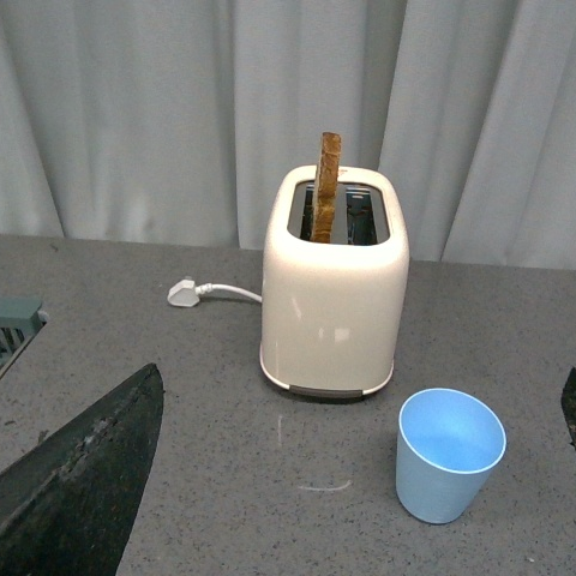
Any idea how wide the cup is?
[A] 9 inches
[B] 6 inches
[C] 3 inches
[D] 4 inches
C
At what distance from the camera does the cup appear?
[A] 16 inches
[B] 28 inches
A
